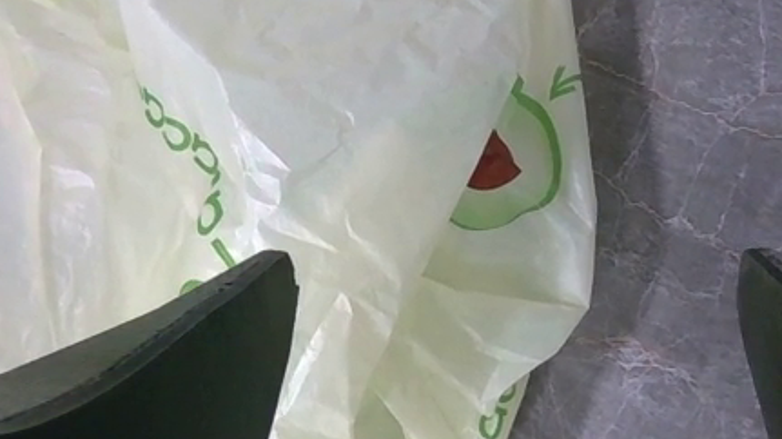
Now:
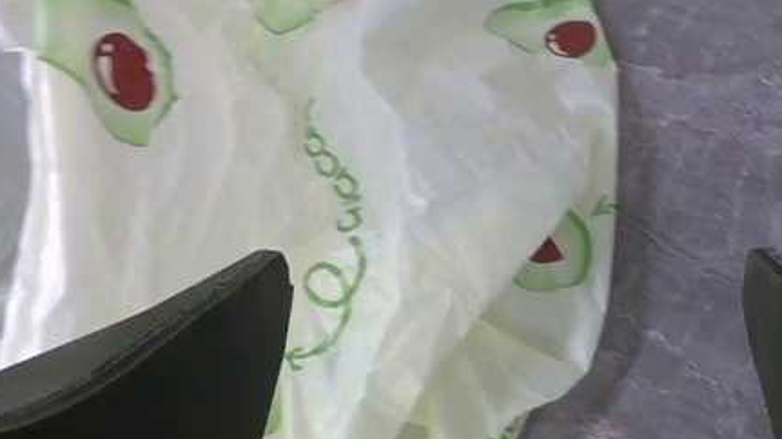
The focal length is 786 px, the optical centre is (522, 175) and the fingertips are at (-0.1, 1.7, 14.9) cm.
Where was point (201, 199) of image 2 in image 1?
[17, 238]
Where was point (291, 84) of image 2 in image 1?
[114, 26]
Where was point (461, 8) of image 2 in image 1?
out of view
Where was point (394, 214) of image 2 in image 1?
[248, 204]
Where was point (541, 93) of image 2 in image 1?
out of view
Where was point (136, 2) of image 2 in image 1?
out of view
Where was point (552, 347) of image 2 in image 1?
[535, 288]
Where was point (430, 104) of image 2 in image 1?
[268, 22]
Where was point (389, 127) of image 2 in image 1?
[210, 81]
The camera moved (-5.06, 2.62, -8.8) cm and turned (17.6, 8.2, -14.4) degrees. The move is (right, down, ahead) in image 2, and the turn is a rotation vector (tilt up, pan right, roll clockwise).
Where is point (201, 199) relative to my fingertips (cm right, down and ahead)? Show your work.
In image 1: (17, 238)
Lens distortion: small
Without the rotation = (17, 238) rotated by (-17.6, -8.2, 14.4) degrees = (-225, 344)
Parallax in x = -225 − 201 = -426 px
Pixels from centre = -225 − 522 = -747 px
Depth = (focal length × move right − pixels from centre × move ahead) ÷ parallax = (786 × (-5.06) − (-747) × (-8.8)) ÷ (-426) = (-3977.16 − 6573.6) ÷ (-426) = -10550.76 ÷ (-426) = 24.8 cm
Right of the camera = (x − centre x) × depth ÷ focal length = (201 − 522) × 24.8 ÷ 786 = -10.1 cm
Down from the camera = (y − centre y) × depth ÷ focal length = (199 − 175) × 24.8 ÷ 786 = 0.8 cm
Offset = (right, down, depth) − fingertips = (-10.1, 0.8, 24.8) − (-0.1, 1.7, 14.9) = (-10.0, -0.9, 9.9) cm
Between the fingers? no
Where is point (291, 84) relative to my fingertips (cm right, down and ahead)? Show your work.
In image 1: (114, 26)
Lens distortion: small
Without the rotation = (114, 26) rotated by (-17.6, -8.2, 14.4) degrees = (-1, 148)
Parallax in x = -1 − 291 = -292 px
Pixels from centre = -1 − 522 = -523 px
Depth = (focal length × move right − pixels from centre × move ahead) ÷ parallax = (786 × (-5.06) − (-523) × (-8.8)) ÷ (-292) = (-3977.16 − 4602.4) ÷ (-292) = -8579.56 ÷ (-292) = 29.4 cm
Right of the camera = (x − centre x) × depth ÷ focal length = (291 − 522) × 29.4 ÷ 786 = -8.6 cm
Down from the camera = (y − centre y) × depth ÷ focal length = (84 − 175) × 29.4 ÷ 786 = -3.4 cm
Offset = (right, down, depth) − fingertips = (-8.6, -3.4, 29.4) − (-0.1, 1.7, 14.9) = (-8.5, -5.1, 14.5) cm
Between the fingers? no
